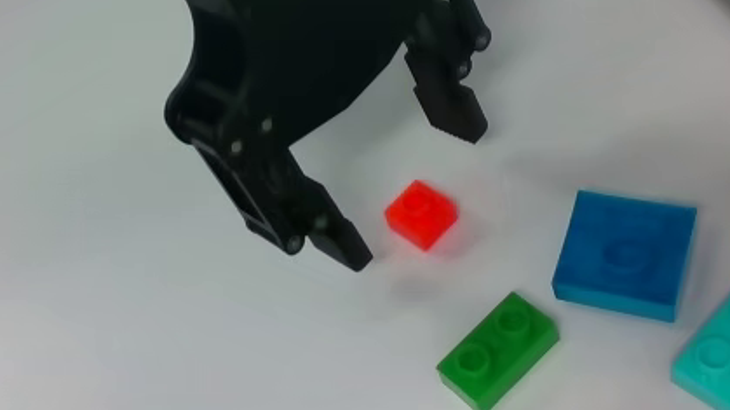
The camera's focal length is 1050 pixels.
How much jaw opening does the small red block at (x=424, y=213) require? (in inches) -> Something like 0.7 in.
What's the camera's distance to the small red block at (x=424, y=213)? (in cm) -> 32.3 cm from the camera.
